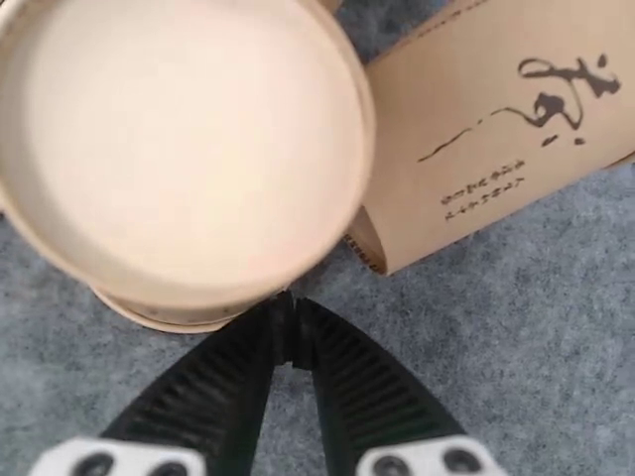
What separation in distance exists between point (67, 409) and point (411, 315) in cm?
11.2

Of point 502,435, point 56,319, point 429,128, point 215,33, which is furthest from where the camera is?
point 502,435

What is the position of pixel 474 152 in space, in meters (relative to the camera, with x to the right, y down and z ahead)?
(0.036, -0.021, 0.108)

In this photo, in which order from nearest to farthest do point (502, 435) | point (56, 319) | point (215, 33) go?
point (215, 33) < point (56, 319) < point (502, 435)

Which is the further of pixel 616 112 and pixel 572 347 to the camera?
pixel 572 347

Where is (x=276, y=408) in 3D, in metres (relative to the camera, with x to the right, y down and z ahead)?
(-0.017, 0.055, 0.147)

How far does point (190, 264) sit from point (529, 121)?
0.283ft

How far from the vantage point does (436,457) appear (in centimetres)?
7.6

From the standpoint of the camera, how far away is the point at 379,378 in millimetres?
99

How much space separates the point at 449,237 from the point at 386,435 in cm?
5.8

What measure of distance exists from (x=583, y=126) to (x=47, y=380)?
16.0 centimetres

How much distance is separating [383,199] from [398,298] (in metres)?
0.06

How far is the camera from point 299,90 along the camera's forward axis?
0.07m

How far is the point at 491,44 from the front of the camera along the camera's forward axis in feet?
0.35

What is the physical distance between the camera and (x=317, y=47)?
0.08 m

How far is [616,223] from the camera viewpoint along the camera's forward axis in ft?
0.63

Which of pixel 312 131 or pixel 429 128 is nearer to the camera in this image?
pixel 312 131

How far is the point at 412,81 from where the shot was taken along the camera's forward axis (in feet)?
0.35

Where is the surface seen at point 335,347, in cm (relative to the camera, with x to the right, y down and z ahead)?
(0.2, 2.7, 11.0)

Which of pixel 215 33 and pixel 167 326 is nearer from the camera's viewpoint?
pixel 215 33

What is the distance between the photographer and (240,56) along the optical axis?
7.3 centimetres

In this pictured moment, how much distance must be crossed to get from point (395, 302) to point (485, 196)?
6.0cm

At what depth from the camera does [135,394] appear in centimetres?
13.5
